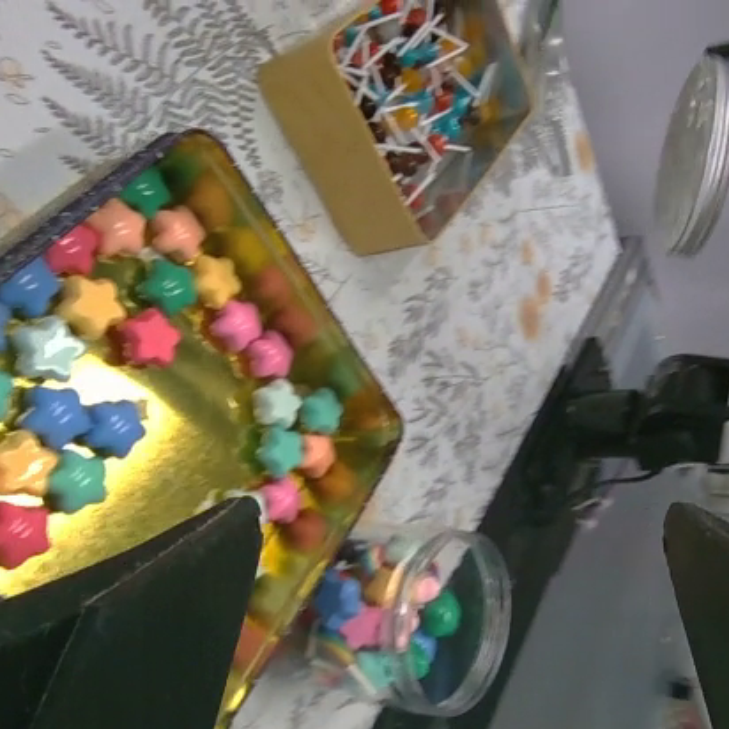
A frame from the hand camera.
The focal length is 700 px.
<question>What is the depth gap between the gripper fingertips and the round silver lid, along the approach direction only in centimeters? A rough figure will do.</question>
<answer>Looks like 19 cm.</answer>
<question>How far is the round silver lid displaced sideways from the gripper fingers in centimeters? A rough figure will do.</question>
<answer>Just about 10 cm right.</answer>
